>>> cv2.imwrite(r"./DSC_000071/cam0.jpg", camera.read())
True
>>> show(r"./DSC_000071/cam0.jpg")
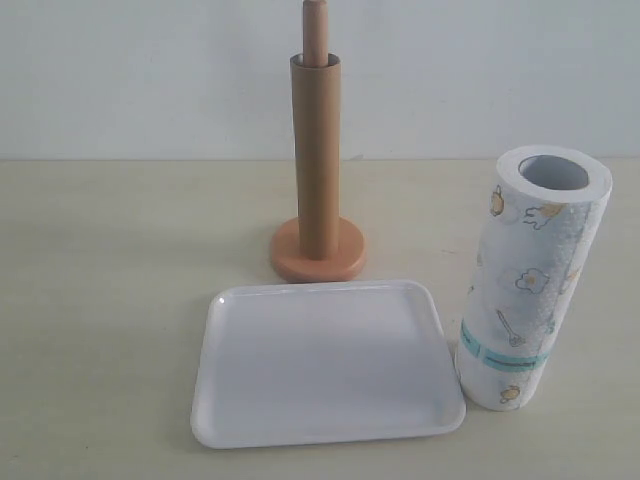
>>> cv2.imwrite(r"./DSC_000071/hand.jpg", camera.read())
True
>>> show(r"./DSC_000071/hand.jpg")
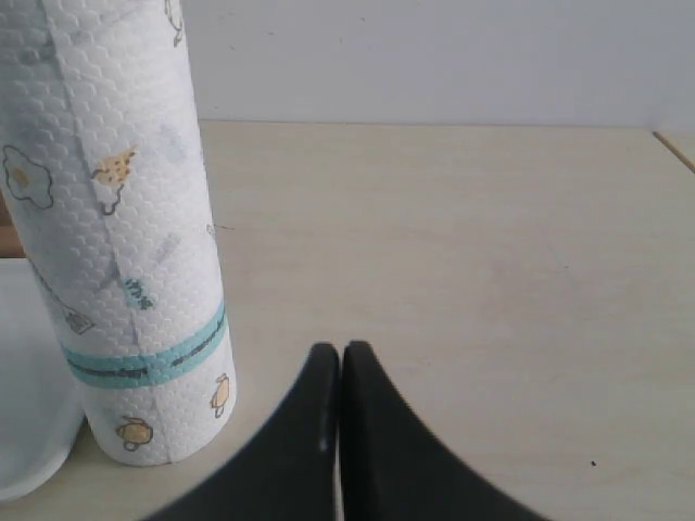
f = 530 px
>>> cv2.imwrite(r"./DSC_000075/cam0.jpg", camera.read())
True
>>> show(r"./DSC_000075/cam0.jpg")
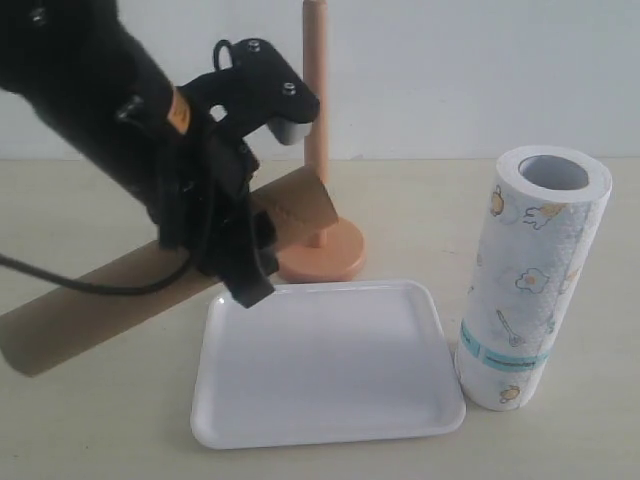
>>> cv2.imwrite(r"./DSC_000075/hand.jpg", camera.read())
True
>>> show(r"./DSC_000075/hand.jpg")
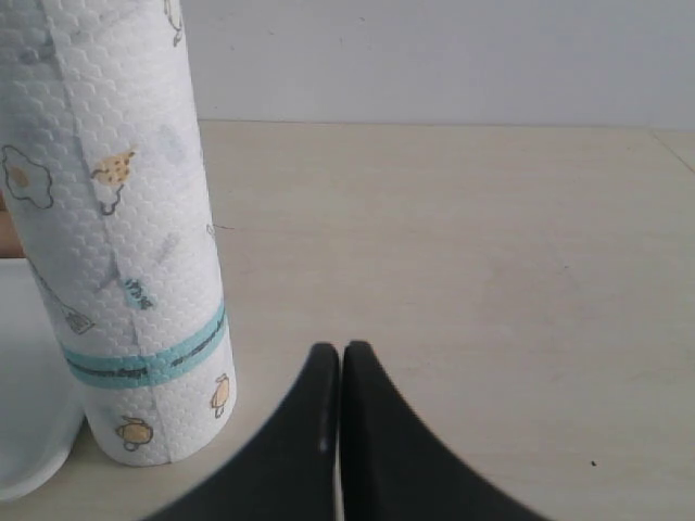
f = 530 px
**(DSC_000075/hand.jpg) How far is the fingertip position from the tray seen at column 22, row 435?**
Roughly 0.263 metres.

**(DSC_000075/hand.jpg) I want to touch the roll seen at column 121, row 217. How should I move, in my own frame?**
Estimate: 0.086 metres to the left, 0.006 metres up and 0.099 metres forward.

